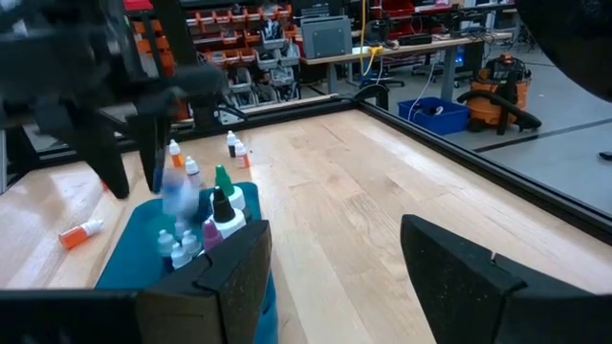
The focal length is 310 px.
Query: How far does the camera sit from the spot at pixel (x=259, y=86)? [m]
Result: 2.248
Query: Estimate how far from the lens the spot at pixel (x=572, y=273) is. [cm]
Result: 26.6
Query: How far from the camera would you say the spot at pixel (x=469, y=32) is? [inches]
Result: 114.7
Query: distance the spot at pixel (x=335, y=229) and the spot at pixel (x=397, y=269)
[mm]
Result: 89
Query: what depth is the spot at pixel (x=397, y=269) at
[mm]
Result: 296
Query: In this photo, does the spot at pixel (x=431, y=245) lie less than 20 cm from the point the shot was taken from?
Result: Yep.
